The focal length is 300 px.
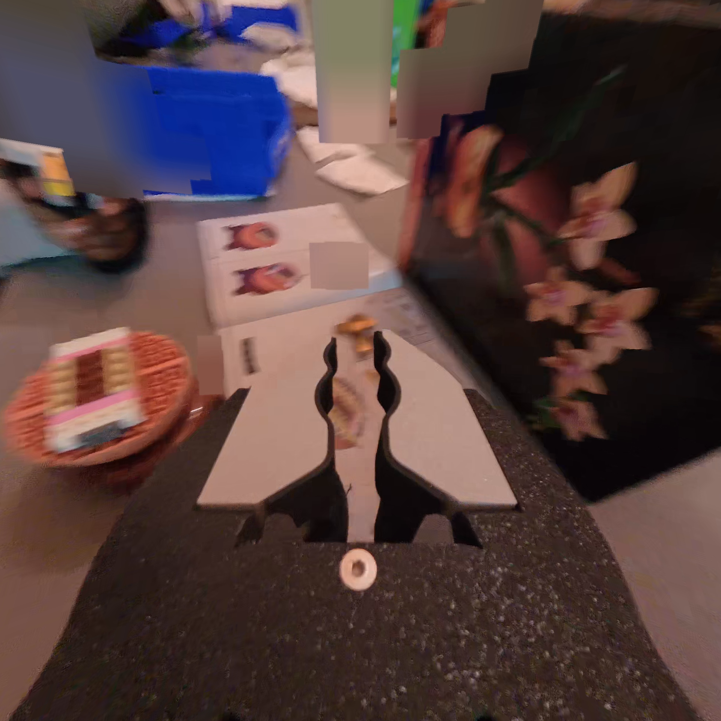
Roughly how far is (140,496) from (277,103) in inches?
23.94

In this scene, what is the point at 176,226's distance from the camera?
361mm

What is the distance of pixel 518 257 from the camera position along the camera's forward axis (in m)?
0.18

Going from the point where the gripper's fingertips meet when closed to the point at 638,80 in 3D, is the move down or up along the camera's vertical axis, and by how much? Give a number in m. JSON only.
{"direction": "up", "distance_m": 0.091}

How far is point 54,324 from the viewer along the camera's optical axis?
0.839 ft

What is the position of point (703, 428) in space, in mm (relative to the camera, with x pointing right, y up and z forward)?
(134, -26, 118)

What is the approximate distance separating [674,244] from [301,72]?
0.83m

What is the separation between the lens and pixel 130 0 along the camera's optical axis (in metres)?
0.58

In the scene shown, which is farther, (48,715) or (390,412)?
(390,412)

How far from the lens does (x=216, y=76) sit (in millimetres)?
455

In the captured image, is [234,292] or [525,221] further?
[234,292]

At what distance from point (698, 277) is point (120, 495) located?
0.949 ft

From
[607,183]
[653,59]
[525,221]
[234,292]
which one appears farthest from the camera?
[234,292]

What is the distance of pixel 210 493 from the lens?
0.212 feet

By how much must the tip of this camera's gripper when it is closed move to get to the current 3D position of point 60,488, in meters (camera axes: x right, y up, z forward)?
(-0.174, -0.085, 0.033)

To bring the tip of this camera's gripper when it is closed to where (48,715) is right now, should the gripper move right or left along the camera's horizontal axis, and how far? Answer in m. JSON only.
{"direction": "left", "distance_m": 0.038}

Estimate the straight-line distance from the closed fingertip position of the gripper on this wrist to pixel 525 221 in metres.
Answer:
0.12

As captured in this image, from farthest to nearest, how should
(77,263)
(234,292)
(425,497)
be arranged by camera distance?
1. (77,263)
2. (234,292)
3. (425,497)

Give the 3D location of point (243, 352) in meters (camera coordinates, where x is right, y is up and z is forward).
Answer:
(-0.095, 0.007, 0.245)

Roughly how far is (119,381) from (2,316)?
0.22 metres

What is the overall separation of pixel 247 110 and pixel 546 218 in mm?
341

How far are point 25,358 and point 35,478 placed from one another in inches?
4.36

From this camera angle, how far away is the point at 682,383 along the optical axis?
120 millimetres

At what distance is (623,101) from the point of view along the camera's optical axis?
0.376 feet

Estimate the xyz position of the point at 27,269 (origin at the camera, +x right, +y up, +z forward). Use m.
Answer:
(-0.330, 0.090, 0.300)

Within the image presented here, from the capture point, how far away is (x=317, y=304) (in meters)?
0.28

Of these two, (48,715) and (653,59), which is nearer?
(48,715)
